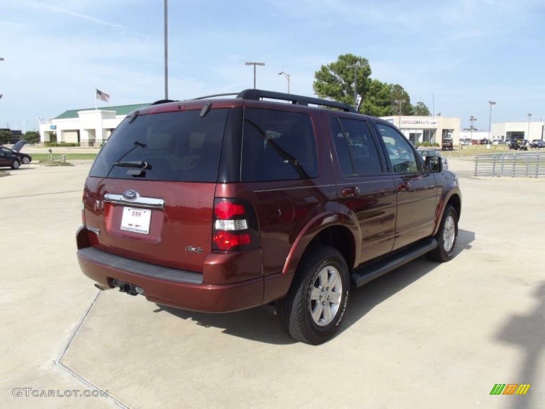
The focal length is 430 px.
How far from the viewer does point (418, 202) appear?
4.96 meters

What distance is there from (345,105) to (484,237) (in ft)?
14.8

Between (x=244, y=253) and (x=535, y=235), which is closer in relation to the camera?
(x=244, y=253)

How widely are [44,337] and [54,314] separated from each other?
50cm

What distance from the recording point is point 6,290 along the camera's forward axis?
4707 millimetres

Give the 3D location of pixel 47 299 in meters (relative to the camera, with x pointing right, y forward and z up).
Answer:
(-2.33, 4.48, -0.98)

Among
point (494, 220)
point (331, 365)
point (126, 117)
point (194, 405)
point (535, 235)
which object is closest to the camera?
point (194, 405)

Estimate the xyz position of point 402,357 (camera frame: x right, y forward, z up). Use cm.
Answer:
(99, 332, -117)

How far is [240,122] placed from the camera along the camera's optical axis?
298cm

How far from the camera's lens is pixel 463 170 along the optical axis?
27125 mm

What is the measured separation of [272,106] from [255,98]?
0.15 m

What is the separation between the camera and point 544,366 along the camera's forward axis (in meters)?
3.18

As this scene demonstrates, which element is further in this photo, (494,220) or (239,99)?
(494,220)

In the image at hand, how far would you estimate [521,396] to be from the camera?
282 centimetres

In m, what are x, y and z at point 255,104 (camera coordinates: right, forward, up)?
(-0.13, 3.16, 0.73)

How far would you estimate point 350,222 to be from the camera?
3.71 metres

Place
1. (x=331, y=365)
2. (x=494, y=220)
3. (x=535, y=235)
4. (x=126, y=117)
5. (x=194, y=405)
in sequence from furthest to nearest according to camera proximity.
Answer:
(x=494, y=220) > (x=535, y=235) > (x=126, y=117) > (x=331, y=365) > (x=194, y=405)

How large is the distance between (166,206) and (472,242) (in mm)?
5783

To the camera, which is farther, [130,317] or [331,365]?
[130,317]

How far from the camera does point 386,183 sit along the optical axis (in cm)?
432

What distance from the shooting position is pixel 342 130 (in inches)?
157

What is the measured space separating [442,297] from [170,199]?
3.17 meters

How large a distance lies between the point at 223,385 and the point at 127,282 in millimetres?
1022
